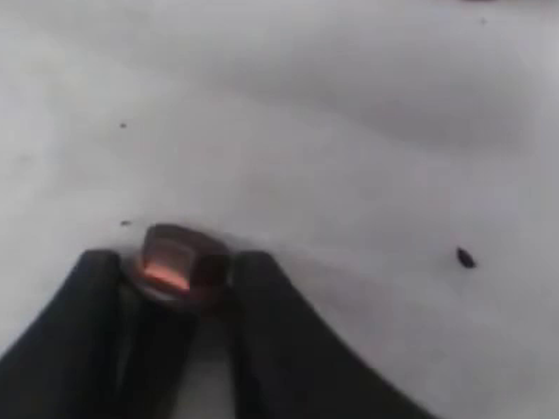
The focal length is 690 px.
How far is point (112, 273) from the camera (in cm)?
10.7
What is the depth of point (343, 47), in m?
0.13
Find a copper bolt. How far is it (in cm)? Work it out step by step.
Location: (177, 258)
Edges: (141, 245), (222, 288)
Span in the image = sqrt((222 - 141)**2 + (288 - 245)**2) = 92 px
True span ~ 1.5 cm
Depth = focal length * true span / span in the image = 690 * 1.5 / 92 = 11.2 cm
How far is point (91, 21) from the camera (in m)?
0.13
